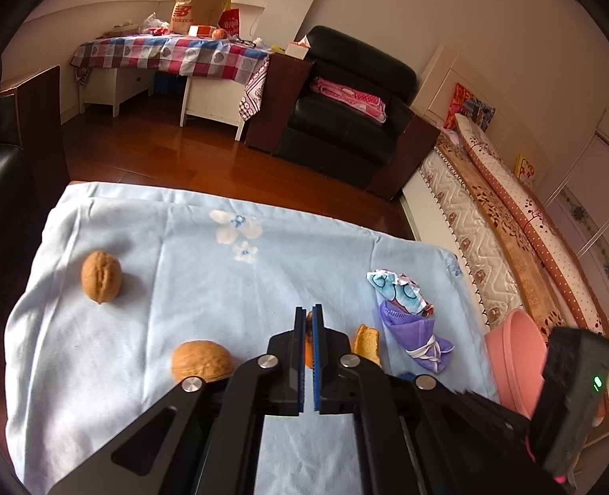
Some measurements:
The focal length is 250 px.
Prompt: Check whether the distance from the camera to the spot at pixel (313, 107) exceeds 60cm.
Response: Yep

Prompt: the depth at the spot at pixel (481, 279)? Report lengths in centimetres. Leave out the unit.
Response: 69.2

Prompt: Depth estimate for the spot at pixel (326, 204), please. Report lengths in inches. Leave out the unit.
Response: 45.8

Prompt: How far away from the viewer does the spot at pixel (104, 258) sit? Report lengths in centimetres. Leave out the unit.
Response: 12.9

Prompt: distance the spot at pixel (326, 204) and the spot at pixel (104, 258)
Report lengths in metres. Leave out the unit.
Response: 1.084

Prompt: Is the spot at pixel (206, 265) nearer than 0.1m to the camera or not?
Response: Nope

